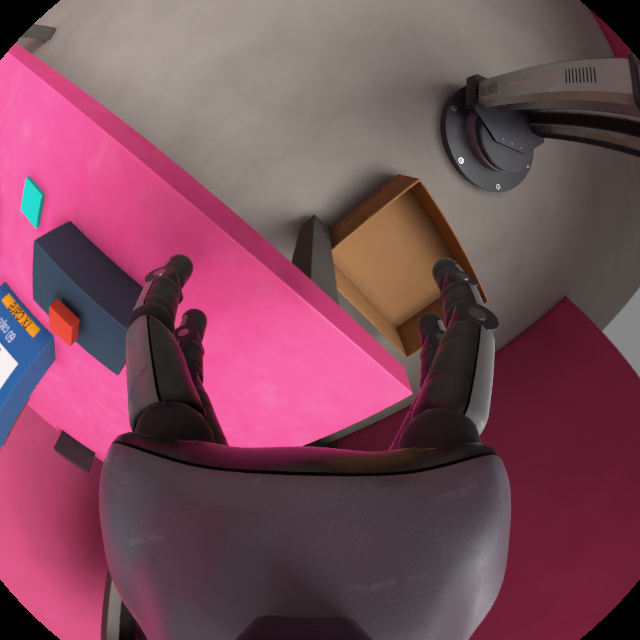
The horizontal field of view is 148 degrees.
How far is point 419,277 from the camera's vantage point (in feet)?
3.45

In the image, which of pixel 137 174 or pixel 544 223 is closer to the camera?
pixel 137 174

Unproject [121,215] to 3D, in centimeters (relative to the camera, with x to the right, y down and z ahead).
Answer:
(-18.1, -9.5, 16.1)

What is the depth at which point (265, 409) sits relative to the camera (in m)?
0.32

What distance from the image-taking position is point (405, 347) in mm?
1094

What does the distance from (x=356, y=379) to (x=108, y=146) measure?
1.167 ft

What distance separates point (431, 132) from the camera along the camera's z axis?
0.68m

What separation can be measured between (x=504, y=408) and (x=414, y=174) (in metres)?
1.33

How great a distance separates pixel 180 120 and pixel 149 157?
0.88 metres

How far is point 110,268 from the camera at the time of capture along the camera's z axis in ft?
0.59

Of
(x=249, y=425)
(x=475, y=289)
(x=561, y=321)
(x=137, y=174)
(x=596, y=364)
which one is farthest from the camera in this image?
(x=561, y=321)

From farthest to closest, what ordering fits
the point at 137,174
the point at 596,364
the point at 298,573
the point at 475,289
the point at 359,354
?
the point at 596,364 > the point at 359,354 > the point at 137,174 > the point at 475,289 > the point at 298,573

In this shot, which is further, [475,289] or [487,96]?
[487,96]

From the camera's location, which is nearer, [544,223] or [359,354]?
[359,354]

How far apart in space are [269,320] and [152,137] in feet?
3.48

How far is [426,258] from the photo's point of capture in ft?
3.27

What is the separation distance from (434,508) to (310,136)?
3.196 feet

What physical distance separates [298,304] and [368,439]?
1800 millimetres

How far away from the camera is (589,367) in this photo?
77.4 centimetres

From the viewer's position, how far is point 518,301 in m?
1.13

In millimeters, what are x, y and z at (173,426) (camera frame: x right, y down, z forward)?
(-29, 21, 40)

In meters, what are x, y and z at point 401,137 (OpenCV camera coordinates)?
(0.301, -0.673, 0.709)

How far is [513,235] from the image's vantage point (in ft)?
2.97
